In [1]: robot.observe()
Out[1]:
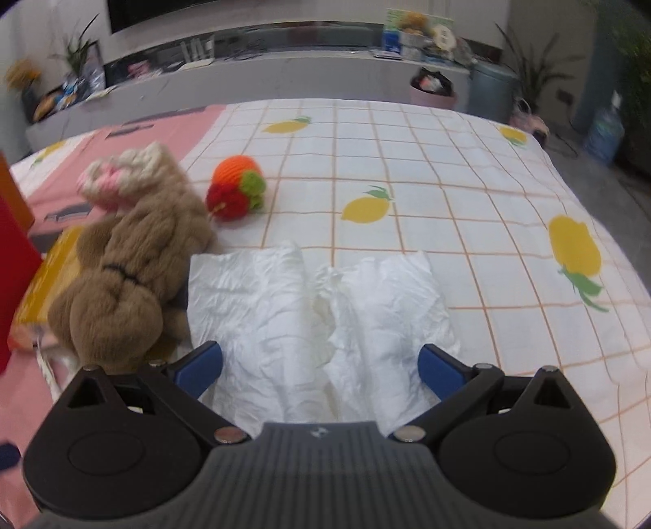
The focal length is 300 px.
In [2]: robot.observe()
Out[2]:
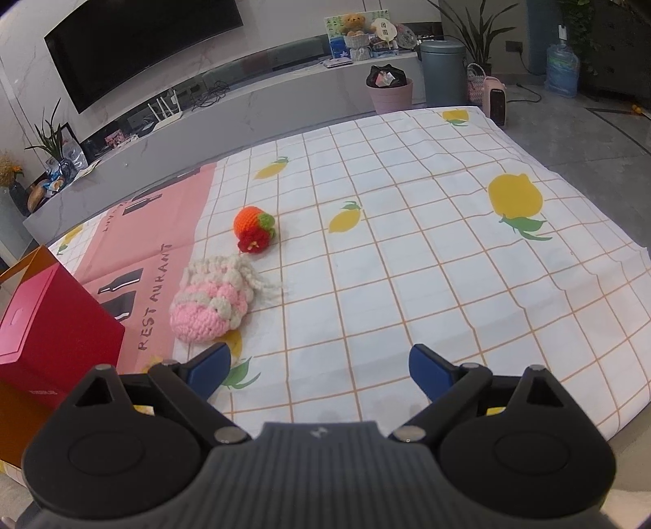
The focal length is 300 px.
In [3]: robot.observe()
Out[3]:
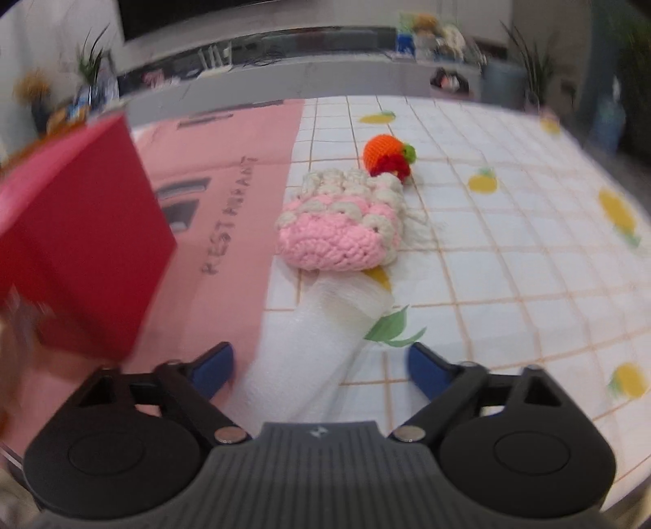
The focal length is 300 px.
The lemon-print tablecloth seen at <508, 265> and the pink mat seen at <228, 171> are 10.9 inches apart.
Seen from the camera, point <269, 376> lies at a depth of 6.1 inches.
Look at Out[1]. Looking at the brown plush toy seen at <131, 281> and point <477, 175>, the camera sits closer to the brown plush toy seen at <131, 281>.
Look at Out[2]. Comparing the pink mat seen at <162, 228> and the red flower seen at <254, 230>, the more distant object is the pink mat.
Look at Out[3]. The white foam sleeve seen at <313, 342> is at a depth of 6.5 inches.
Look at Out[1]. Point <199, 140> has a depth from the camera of 12.5 inches.
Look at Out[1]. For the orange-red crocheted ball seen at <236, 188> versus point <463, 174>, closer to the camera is the orange-red crocheted ball seen at <236, 188>.
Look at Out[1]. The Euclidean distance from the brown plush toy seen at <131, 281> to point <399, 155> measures 10.3 inches.
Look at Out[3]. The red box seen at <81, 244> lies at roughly 4.9 inches from the camera.
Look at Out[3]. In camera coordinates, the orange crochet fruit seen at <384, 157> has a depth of 9.8 inches.
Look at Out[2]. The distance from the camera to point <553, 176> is 11.7 inches.
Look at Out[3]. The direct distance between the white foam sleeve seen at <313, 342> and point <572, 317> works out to 6.8 inches.
